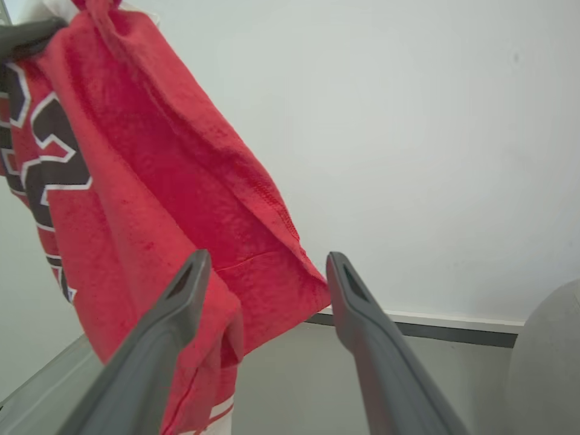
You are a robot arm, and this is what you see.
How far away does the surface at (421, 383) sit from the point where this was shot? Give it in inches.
2.4

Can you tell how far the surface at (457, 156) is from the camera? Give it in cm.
56.3

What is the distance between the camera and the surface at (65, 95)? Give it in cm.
13.7

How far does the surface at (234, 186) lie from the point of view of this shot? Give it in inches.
6.6

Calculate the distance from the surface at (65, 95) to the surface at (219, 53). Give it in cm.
58.4

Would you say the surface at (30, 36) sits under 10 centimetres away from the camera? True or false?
False.

